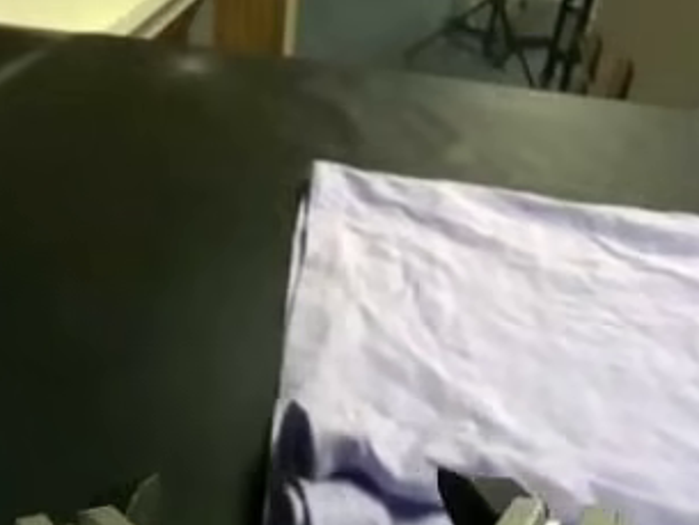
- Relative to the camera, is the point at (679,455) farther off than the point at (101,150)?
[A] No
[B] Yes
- [A]
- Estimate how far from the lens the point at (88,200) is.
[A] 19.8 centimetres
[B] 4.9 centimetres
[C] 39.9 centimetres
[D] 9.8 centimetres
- [C]
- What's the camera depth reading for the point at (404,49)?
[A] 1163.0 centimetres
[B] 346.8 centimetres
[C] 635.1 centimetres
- [B]
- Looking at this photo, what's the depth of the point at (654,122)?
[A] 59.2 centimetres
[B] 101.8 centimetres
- [A]
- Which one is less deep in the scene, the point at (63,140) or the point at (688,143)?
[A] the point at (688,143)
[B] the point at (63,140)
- [B]
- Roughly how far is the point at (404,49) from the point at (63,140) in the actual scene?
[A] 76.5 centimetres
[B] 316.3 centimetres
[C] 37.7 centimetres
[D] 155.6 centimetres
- [B]
